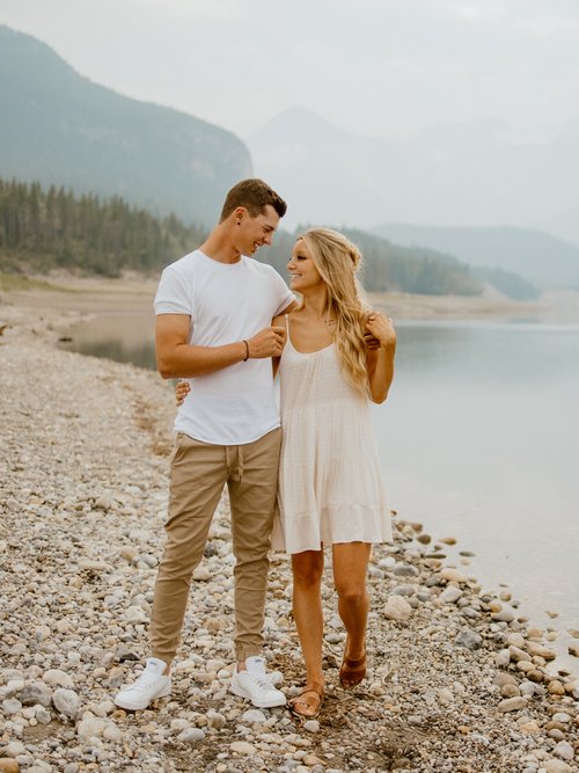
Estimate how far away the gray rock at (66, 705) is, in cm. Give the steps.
Opposite edges: (69, 688), (70, 719)
Actual size ≈ 17.6 cm
Apparent size = √((70 - 69)² + (719 - 688)²) = 31 px
Focal length ≈ 870 px
Distance = focal length · actual size / apparent size = 870 · 17.6 / 31 = 493.9 cm
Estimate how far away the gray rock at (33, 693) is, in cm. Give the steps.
Opposite edges: (17, 695), (52, 695)
Actual size ≈ 20.0 cm
Apparent size = 52 - 17 = 35 px
Distance = focal length · actual size / apparent size = 870 · 20.0 / 35 = 497.1 cm
